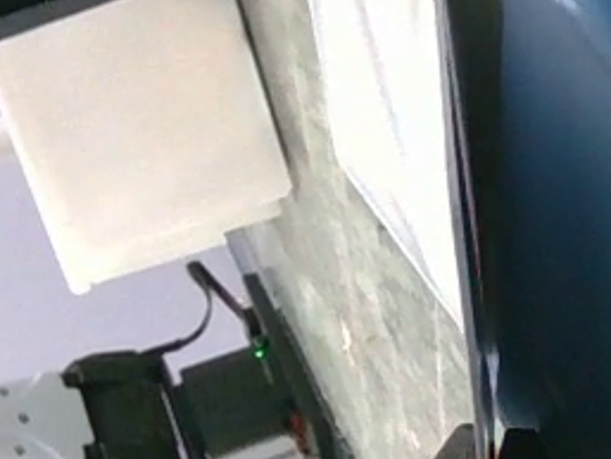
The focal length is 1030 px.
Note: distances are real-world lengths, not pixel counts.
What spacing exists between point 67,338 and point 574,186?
2.888ft

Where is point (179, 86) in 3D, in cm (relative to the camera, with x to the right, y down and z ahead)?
(-3.8, -4.5, 35.5)

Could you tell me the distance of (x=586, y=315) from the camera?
0.10 metres

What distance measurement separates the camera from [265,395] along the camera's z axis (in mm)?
651

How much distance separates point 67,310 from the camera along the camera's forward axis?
3.069ft

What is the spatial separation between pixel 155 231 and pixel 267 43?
7.6 cm

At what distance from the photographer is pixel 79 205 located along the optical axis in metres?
0.36

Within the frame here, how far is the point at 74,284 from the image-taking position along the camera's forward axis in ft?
1.20

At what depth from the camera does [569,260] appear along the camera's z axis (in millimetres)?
105

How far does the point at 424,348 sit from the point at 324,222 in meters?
0.10

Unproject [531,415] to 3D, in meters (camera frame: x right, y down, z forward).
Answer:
(0.028, 0.023, 0.127)

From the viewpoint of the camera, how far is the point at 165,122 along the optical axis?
35.7cm

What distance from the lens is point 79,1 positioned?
0.610 feet

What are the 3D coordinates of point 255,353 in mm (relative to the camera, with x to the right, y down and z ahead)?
(-29, 78, 663)

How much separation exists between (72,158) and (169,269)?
595mm

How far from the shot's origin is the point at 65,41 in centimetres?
34.2
